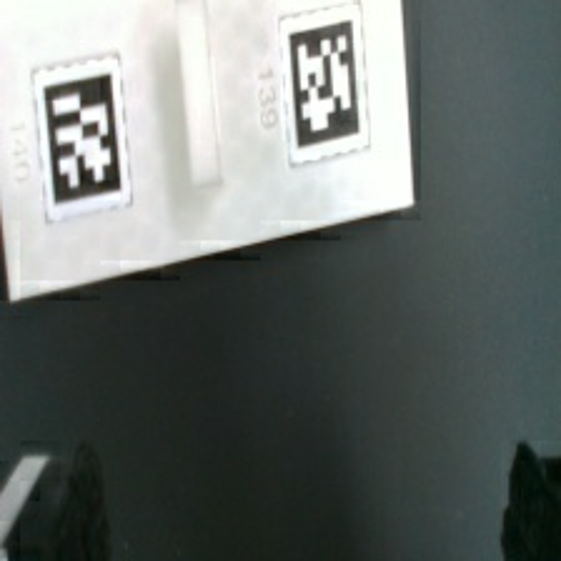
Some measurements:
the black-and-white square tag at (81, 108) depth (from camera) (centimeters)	12
